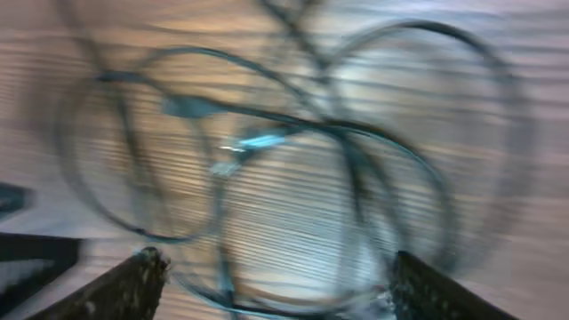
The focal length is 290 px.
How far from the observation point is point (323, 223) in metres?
0.178

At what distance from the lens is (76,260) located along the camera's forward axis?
0.162 m

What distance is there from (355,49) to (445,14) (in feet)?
0.140

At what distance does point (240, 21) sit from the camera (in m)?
0.167

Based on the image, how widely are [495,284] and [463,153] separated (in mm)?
73

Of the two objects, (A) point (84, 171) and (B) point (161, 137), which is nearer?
(B) point (161, 137)

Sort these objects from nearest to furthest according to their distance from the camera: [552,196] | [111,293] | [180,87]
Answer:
1. [111,293]
2. [552,196]
3. [180,87]

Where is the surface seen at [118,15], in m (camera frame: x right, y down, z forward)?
(-0.112, -0.098, 0.196)

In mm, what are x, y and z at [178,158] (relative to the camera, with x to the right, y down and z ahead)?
(-74, 0, 206)

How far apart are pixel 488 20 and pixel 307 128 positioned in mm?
98

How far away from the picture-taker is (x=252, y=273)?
20.6 centimetres

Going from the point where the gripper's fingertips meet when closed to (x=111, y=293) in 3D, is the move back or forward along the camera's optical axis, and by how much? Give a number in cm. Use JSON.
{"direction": "back", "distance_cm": 2.9}

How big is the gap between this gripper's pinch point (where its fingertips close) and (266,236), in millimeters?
102

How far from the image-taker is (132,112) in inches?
8.32

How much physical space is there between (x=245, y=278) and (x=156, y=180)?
0.100m

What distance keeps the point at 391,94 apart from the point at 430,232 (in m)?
0.078

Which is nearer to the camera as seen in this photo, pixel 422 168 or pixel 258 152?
pixel 422 168

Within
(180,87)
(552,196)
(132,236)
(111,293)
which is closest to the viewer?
(111,293)

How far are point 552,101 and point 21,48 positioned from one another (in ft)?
1.179

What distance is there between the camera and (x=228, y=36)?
172 mm

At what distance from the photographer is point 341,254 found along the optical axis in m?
0.178

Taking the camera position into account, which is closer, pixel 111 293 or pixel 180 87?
pixel 111 293

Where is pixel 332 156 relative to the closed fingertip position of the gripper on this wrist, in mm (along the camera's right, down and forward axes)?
(29, -36, 72)

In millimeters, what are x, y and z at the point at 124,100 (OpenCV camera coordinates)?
(-116, -42, 211)

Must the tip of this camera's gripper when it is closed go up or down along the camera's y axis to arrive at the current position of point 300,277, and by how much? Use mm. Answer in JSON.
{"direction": "down", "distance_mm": 45}

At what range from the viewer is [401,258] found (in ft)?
0.288

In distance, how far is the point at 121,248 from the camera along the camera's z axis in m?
0.250
